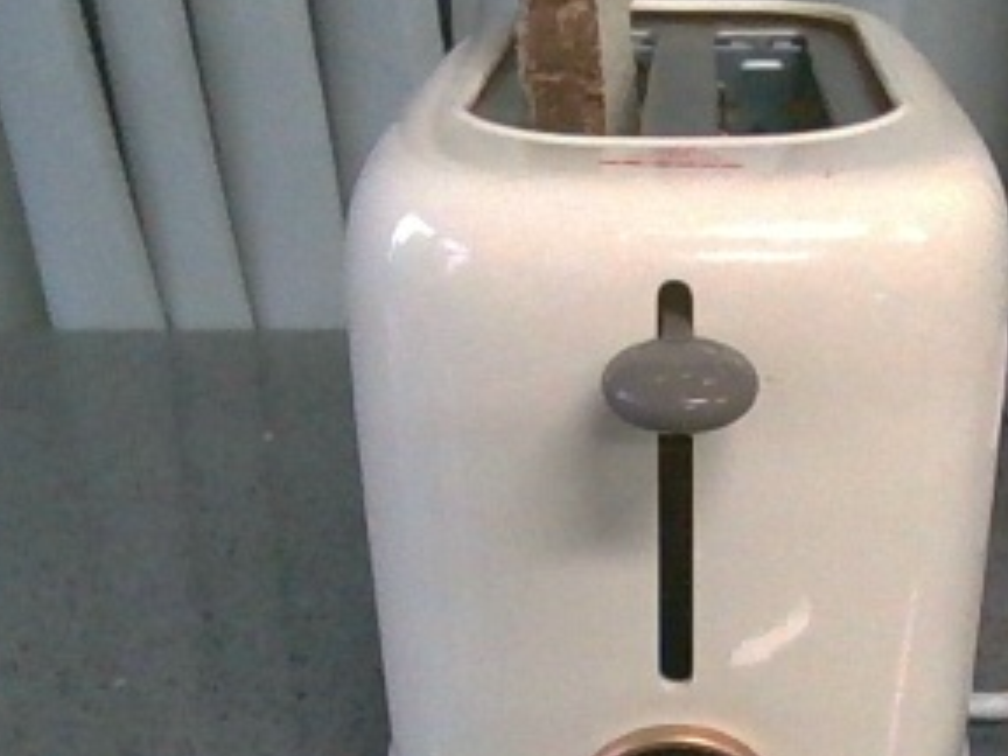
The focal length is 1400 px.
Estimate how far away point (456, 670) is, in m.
0.266
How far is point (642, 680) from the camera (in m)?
0.259
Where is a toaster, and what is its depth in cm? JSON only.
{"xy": [680, 362], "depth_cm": 21.3}
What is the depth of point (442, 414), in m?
0.242
